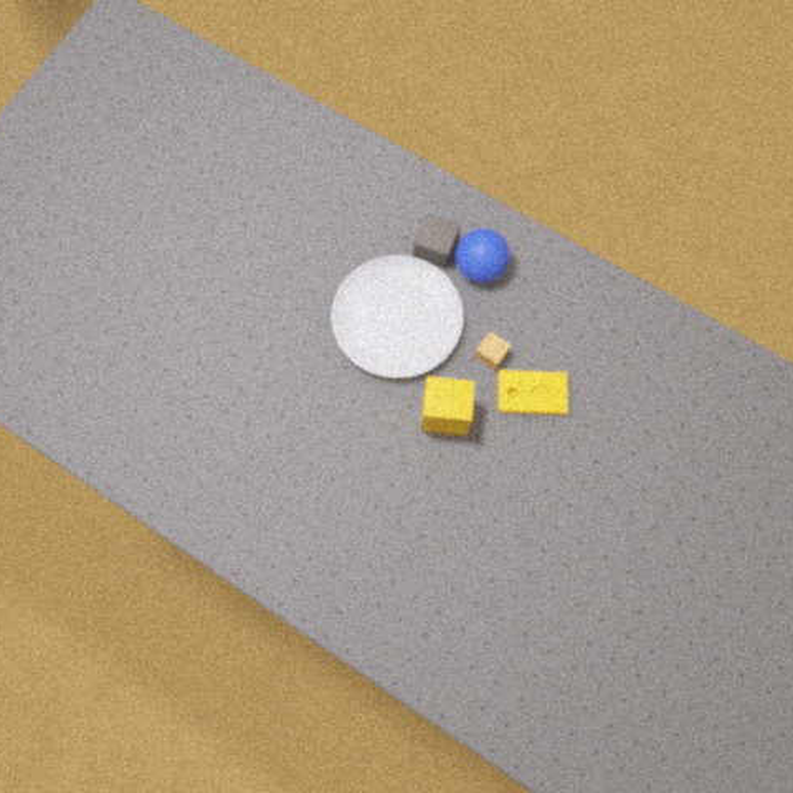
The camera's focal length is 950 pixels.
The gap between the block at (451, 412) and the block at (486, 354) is 1.6 inches.
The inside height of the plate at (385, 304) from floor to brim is 0.5 inches.
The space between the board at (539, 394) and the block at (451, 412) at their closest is 1.2 inches.
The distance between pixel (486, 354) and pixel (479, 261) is 3.8 inches.
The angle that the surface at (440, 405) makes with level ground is 0 degrees.
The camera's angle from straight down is 17 degrees.
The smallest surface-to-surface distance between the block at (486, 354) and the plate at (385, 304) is 0.9 inches.
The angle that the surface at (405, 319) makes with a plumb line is 90 degrees.
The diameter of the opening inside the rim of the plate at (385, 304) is 5.2 inches.
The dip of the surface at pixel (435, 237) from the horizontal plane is 0 degrees.
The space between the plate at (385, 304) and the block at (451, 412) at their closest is 0.7 inches.
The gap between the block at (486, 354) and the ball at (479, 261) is 2.2 inches.
